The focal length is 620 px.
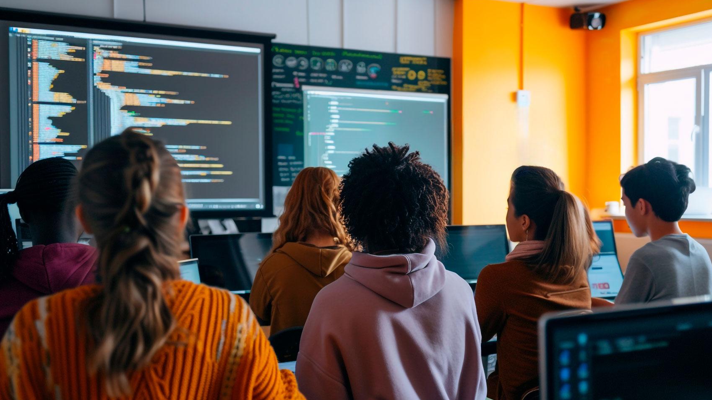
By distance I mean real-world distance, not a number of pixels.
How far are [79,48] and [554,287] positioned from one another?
10.4 feet

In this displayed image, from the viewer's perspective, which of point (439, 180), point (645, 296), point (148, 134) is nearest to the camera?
point (148, 134)

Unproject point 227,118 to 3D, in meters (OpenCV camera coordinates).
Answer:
(-0.88, -0.56, 4.25)

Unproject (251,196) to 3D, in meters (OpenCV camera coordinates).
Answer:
(-0.74, -0.02, 4.36)

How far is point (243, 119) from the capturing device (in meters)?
4.31

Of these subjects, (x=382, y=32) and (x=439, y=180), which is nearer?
(x=439, y=180)

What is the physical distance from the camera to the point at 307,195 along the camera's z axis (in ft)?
7.54

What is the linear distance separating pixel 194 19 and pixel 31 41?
3.38 feet

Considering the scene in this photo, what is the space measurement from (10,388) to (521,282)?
142cm

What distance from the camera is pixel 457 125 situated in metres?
5.07

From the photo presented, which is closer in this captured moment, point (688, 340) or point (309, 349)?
point (688, 340)

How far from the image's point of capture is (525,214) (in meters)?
2.04

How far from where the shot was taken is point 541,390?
2.07 ft

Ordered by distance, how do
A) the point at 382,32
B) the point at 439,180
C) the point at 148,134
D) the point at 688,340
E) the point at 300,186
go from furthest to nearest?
the point at 382,32 → the point at 300,186 → the point at 439,180 → the point at 148,134 → the point at 688,340

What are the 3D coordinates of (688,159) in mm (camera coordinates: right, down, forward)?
(2679, -322, 5011)

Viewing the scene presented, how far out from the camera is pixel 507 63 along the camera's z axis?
5187 mm

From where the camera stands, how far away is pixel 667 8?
192 inches

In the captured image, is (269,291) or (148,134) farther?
(269,291)

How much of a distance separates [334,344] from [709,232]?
431cm

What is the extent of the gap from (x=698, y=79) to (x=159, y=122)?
13.4ft

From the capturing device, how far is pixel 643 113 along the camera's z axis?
5273 mm

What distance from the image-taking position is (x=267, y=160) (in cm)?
440

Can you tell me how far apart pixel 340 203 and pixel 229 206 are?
286 cm
